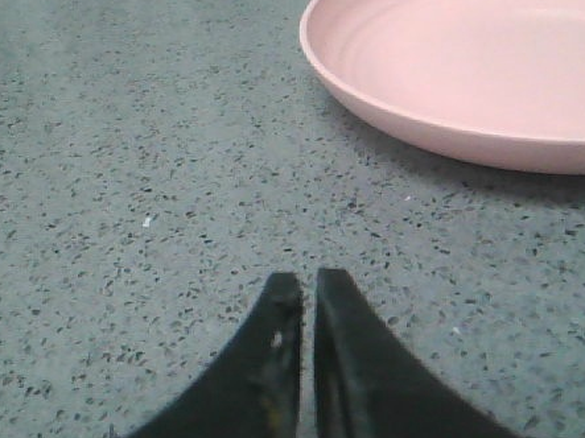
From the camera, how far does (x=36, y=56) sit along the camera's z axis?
345 millimetres

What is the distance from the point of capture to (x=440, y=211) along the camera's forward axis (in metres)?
0.207

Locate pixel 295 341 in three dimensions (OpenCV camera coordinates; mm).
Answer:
(0, 16, 90)

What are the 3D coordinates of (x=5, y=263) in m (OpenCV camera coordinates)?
(-0.091, 0.014, 0.211)

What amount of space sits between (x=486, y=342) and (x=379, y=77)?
13.6cm

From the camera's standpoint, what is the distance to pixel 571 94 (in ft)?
0.815

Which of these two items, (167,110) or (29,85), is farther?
(29,85)

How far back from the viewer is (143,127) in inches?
10.68

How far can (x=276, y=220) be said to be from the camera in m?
0.213

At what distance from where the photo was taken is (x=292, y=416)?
0.078 meters

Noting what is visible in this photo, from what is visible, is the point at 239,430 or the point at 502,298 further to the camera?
the point at 502,298

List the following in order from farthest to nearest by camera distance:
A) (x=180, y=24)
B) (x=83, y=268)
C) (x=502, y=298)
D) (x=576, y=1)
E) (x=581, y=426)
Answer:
(x=180, y=24) → (x=576, y=1) → (x=83, y=268) → (x=502, y=298) → (x=581, y=426)

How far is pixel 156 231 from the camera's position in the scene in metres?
0.215

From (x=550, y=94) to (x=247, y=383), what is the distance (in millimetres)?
214

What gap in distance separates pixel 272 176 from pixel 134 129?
0.239 ft

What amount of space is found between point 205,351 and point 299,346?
0.284 feet

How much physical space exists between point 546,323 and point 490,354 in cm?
1.8

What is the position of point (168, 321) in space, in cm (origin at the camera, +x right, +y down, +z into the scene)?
(-3.4, 2.8, 18.4)

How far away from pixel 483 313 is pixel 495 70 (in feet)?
0.441

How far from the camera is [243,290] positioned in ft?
0.621

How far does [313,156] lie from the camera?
0.787ft

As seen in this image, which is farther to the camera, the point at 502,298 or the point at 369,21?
the point at 369,21

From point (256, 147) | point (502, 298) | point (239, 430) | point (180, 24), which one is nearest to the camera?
point (239, 430)
